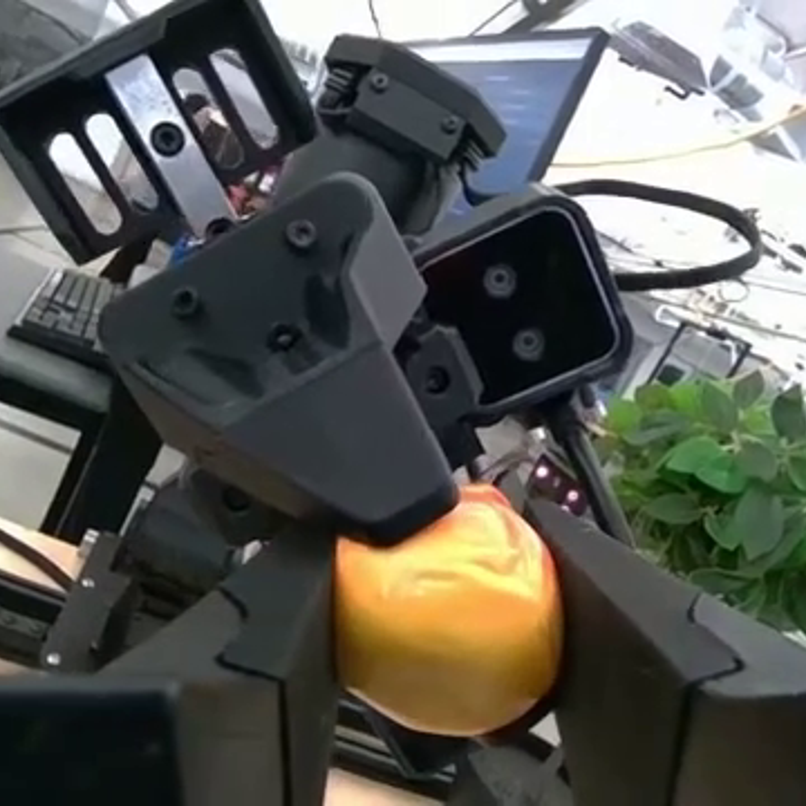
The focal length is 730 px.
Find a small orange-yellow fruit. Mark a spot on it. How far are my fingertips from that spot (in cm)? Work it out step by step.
Where the fingertips would meet: pixel (439, 531), depth ≈ 10.9 cm
Small orange-yellow fruit: pixel (448, 601), depth ≈ 8.2 cm
Ahead = object depth - fingertip depth = 8.2 - 10.9 = -2.7 cm
Right of the fingertips ≈ -0.1 cm
Down from the fingertips ≈ 0.3 cm
Straight-line distance = √(ahead² + right² + down²) = √((-2.7)² + (-0.1)² + 0.3²) = 2.7 cm
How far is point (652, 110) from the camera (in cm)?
382.5
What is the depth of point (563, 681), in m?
0.086
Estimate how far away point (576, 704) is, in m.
0.083
